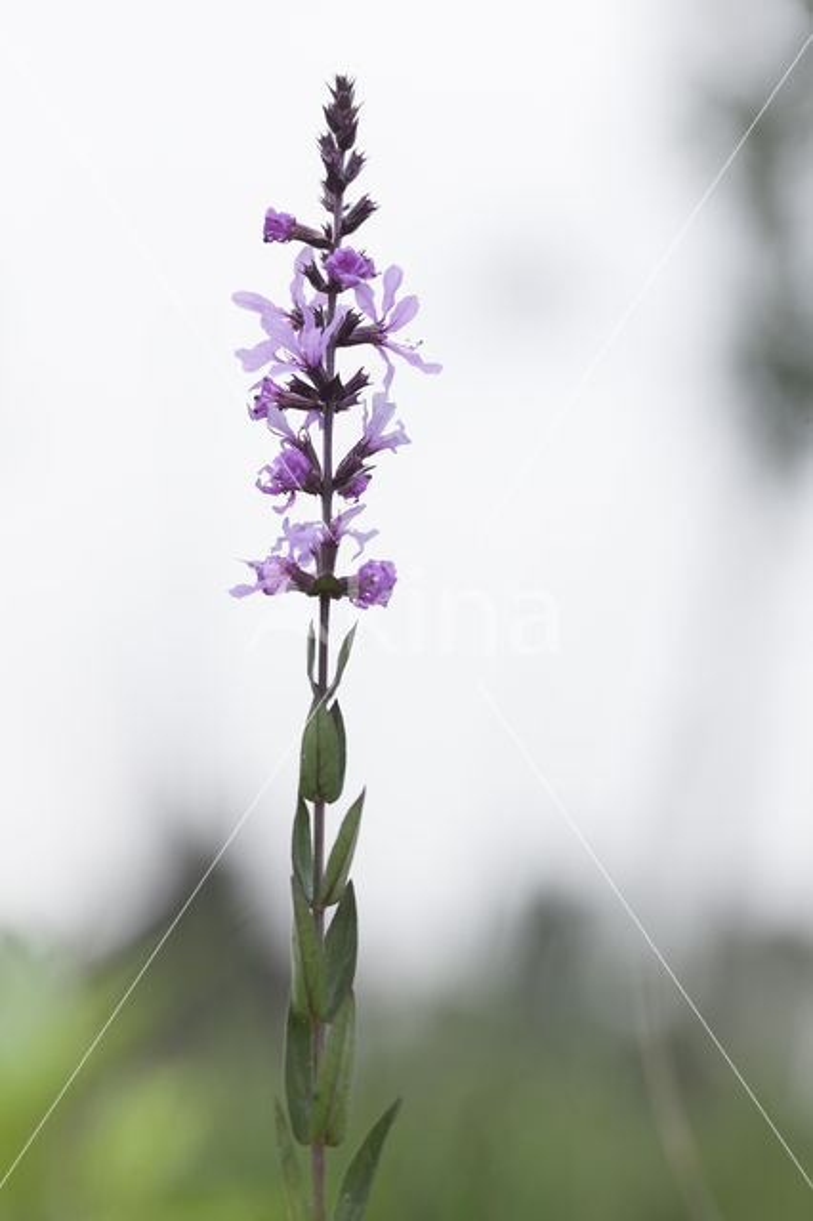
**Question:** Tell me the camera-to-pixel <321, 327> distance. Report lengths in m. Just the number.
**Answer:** 0.452

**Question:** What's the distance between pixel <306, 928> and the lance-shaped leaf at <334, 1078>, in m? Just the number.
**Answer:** 0.036

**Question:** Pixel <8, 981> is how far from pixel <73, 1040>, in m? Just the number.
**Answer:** 0.040

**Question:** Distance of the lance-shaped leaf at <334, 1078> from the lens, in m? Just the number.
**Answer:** 0.431

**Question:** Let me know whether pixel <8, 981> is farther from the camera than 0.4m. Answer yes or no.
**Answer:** yes

